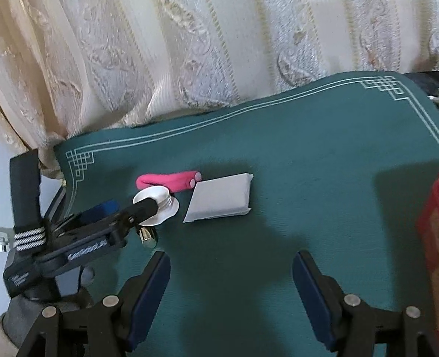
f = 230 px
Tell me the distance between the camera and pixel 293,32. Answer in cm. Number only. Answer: 28.0
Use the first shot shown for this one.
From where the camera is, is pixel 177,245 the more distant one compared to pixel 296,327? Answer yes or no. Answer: yes
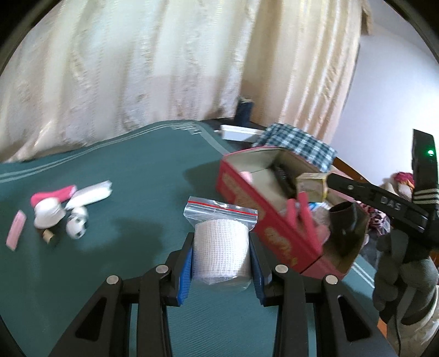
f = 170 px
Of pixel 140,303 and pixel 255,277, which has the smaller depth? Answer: pixel 140,303
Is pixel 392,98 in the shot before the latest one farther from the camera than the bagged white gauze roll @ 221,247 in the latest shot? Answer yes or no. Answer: yes
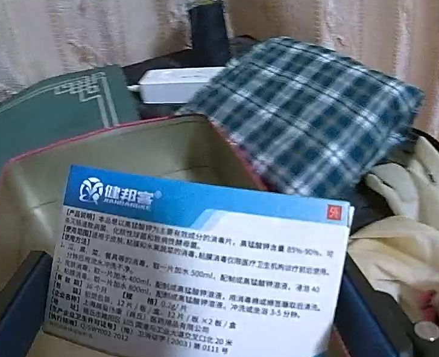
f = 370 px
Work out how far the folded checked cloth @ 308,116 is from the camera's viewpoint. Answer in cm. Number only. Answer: 28.2
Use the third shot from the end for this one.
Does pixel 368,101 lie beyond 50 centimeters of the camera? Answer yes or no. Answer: no
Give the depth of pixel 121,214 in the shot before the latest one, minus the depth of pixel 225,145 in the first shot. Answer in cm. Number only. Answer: -13.1
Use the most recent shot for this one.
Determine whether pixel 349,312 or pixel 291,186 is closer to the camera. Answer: pixel 349,312
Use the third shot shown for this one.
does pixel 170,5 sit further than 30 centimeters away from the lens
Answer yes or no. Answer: yes
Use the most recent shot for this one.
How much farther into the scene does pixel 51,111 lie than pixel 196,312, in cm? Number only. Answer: 36.0
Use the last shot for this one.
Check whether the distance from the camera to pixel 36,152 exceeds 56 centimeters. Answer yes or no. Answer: no
